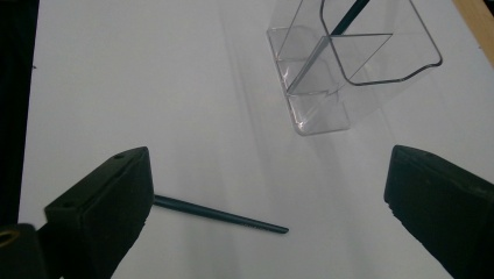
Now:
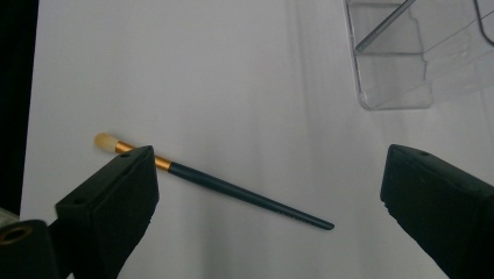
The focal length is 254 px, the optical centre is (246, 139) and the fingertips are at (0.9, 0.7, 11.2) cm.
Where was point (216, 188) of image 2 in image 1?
[189, 211]
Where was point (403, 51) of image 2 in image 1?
[322, 90]
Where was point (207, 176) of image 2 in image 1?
[181, 201]
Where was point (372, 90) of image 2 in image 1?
[303, 120]
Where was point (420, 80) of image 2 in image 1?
[337, 110]
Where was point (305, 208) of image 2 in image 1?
[263, 218]
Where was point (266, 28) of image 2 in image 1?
[217, 83]
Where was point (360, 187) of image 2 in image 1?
[306, 197]
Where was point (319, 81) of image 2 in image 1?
[263, 118]
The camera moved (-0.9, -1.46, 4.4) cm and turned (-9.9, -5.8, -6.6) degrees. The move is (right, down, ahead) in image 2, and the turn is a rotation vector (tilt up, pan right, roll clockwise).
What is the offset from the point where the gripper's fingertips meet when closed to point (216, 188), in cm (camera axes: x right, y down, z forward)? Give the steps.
Match in image 1: (189, 211)
Lens distortion: small
With the camera's turn undone = (189, 211) rotated by (9.9, 5.8, 6.6) degrees = (212, 159)
Disparity in y = 159 - 188 = -29 px
Pixels from centre = 159 - 139 = 20 px
Depth = (focal length × move down - pixels from centre × move ahead) / disparity = (254 × (-1.46) - 20 × 4.4) / (-29) = (-370.84 - 88) / (-29) = -458.84 / (-29) = 15.8 cm
Right of the camera = (x - centre x) × depth / focal length = (216 - 246) × 15.8 / 254 = -1.9 cm
Down from the camera = (y - centre y) × depth / focal length = (188 - 139) × 15.8 / 254 = 3.0 cm
Offset = (right, down, depth) - fingertips = (-1.9, 3.0, 15.8) - (0.9, 0.7, 11.2) = (-2.8, 2.3, 4.6) cm
Is that point where the fingertips would close? no
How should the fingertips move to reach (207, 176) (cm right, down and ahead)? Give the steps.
Match in image 1: (181, 201)
Lens distortion: small
With the camera's turn undone = (181, 201) rotated by (9.9, 5.8, 6.6) degrees = (205, 149)
Disparity in y = 149 - 176 = -27 px
Pixels from centre = 149 - 139 = 10 px
Depth = (focal length × move down - pixels from centre × move ahead) / disparity = (254 × (-1.46) - 10 × 4.4) / (-27) = (-370.84 - 44) / (-27) = -414.84 / (-27) = 15.4 cm
Right of the camera = (x - centre x) × depth / focal length = (207 - 246) × 15.4 / 254 = -2.4 cm
Down from the camera = (y - centre y) × depth / focal length = (176 - 139) × 15.4 / 254 = 2.2 cm
Offset = (right, down, depth) - fingertips = (-2.4, 2.2, 15.4) - (0.9, 0.7, 11.2) = (-3.3, 1.5, 4.2) cm
Is that point where the fingertips would close? no
